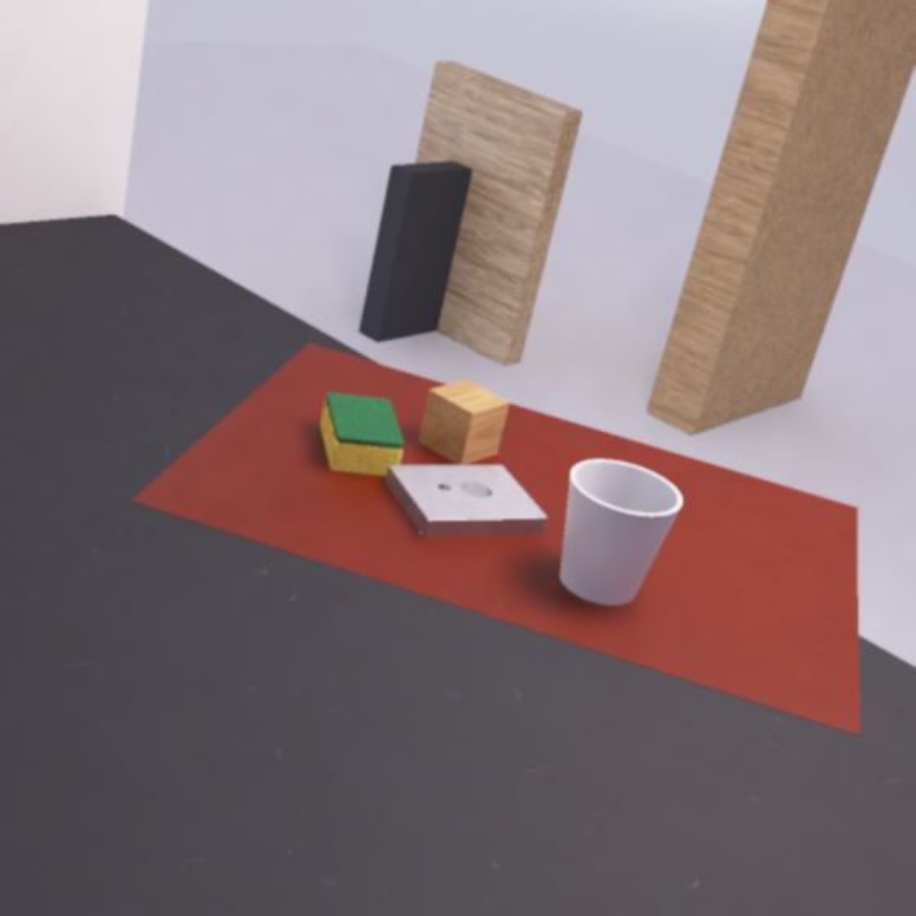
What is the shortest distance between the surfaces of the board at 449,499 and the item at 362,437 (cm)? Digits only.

0.7

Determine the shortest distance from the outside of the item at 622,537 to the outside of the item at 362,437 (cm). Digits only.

16.7

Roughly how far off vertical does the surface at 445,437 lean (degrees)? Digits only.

0

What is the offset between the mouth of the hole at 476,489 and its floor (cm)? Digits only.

0.6

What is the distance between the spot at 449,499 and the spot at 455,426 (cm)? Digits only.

11.3

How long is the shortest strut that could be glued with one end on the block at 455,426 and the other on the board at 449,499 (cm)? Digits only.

2.8

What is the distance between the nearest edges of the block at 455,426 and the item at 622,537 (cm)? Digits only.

15.9

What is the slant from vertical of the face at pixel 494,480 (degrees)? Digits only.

89

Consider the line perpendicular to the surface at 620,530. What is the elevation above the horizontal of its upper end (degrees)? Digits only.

9

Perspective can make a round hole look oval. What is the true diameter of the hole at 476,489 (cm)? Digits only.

2.8

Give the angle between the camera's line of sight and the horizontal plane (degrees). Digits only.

25

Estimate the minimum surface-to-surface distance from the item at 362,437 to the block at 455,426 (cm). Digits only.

3.1

